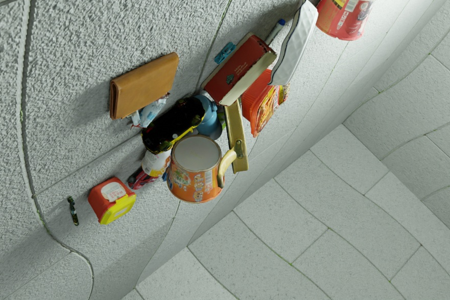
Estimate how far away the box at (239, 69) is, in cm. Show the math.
Edges: (264, 41), (211, 97)
Real size ≈ 17.3 cm
Size in pixels = √((264 - 211)² + (97 - 41)²) = 77 px
Focal length ≈ 470 px
Depth = focal length · real size / size in pixels = 470 · 17.3 / 77 = 105.6 cm
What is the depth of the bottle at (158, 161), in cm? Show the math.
Edges: (141, 163), (169, 162)
Real size ≈ 6.7 cm
Size in pixels = √((169 - 141)² + (163 - 162)²) = 28 px
Depth = focal length · real size / size in pixels = 470 · 6.7 / 28 = 112.5 cm
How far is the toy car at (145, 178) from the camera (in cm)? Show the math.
Edges: (128, 187), (166, 173)
Real size ≈ 10.2 cm
Size in pixels = √((166 - 128)² + (187 - 173)²) = 40 px
Depth = focal length · real size / size in pixels = 470 · 10.2 / 40 = 119.8 cm
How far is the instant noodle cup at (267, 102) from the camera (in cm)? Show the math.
Edges: (289, 84), (251, 133)
Real size ≈ 16.6 cm
Size in pixels = √((289 - 251)² + (133 - 84)²) = 62 px
Depth = focal length · real size / size in pixels = 470 · 16.6 / 62 = 125.8 cm
